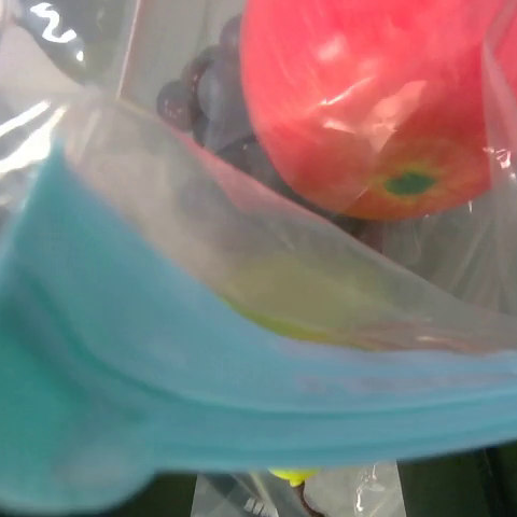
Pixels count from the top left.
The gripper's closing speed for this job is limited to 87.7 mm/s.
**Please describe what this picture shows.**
The picture shows a close view of a red apple-like fruit and a cluster of dark, grape-like fruit among clear plastic, with a blurred light-blue object across the foreground.

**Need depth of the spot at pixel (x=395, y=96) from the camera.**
Approximately 12.3cm

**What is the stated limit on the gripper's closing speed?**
87.7 mm/s

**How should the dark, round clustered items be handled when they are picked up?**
They should be gripped gently, so that the small round pieces are not crushed or pulled loose.

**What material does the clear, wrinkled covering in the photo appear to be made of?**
It appears to be made of thin, transparent plastic.

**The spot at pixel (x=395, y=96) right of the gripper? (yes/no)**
Yes

